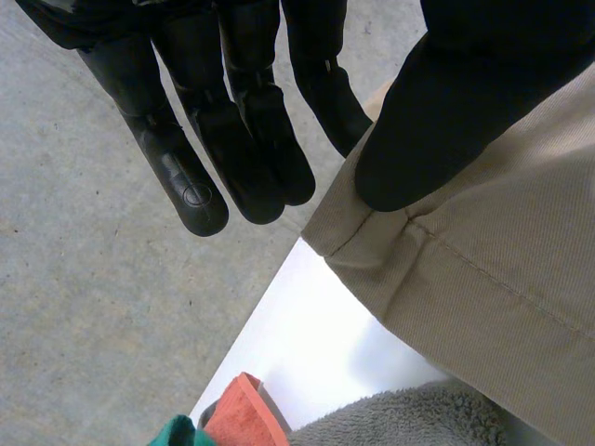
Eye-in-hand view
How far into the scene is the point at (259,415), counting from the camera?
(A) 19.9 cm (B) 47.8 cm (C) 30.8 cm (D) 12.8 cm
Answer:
(C) 30.8 cm
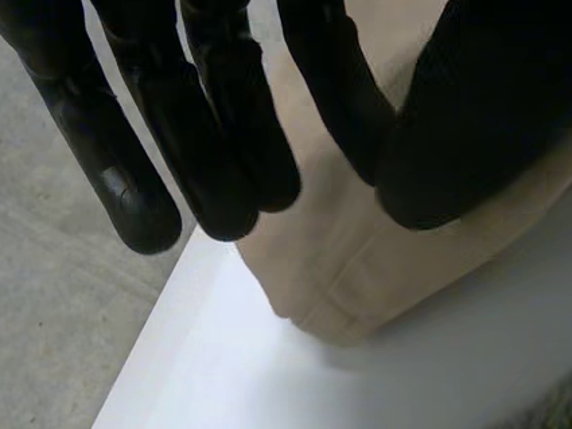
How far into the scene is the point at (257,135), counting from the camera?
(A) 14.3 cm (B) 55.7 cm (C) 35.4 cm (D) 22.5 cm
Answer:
(A) 14.3 cm
